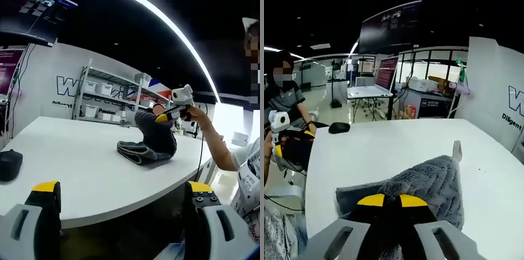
### Pick the farther one: the towel at (431, 181) or the point at (477, 148).
the point at (477, 148)

### What's the distance to the point at (300, 115) from the camera position? A rough figure will do. Write numbers in words.
sixty-nine centimetres

### Depth estimate for the stand at (390, 107), please. A rough figure will do. Write numbers in words.
eighty-six centimetres

### Guess how far the point at (311, 80) is from the lens. A rough figure will do. Write numbers in words.
four hundred twenty-eight centimetres

### The point at (366, 107) vs the point at (433, 103): is the first one farther from the camera? Reply YES or NO.
YES

### what is distance of the point at (332, 85) to the camera
A rough figure will do. Write numbers in words.
two hundred eighty-two centimetres

### Give me the range from the camera to the point at (427, 52). A rough figure will do. Write numbers in words.
three hundred sixty centimetres

